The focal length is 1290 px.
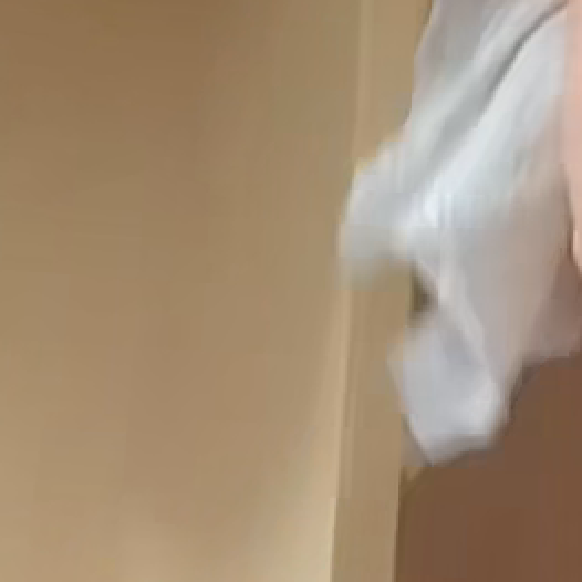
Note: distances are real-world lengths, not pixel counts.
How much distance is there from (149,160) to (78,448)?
15.5 centimetres

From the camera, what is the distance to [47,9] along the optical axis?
649 millimetres

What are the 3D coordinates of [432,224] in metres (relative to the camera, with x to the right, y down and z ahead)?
(0.034, -0.016, 0.305)

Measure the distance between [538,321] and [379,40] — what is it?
85 millimetres

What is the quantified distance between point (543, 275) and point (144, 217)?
1.284 ft

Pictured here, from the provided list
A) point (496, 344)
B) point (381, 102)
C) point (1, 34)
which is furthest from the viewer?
point (1, 34)

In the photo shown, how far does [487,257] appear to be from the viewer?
0.992 feet

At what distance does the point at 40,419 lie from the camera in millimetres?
682

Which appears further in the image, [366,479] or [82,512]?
[82,512]

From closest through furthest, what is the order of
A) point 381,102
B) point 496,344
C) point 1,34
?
point 496,344, point 381,102, point 1,34

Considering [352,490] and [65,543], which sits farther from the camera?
[65,543]

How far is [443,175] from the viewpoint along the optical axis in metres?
0.313

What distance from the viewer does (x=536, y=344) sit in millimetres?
316

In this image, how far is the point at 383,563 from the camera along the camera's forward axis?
34.8 cm

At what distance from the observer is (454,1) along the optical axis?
33.6 cm

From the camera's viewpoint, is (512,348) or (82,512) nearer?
(512,348)

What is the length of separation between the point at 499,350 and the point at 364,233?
0.138ft

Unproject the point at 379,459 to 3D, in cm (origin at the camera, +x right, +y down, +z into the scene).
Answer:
(2.3, 4.4, 34.6)

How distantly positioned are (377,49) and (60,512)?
1.364ft

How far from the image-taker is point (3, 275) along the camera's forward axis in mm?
674

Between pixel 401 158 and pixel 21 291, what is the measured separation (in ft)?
1.298

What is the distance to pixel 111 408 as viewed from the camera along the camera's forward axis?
27.21 inches

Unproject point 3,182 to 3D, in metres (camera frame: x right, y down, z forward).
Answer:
(-0.150, -0.057, 0.669)
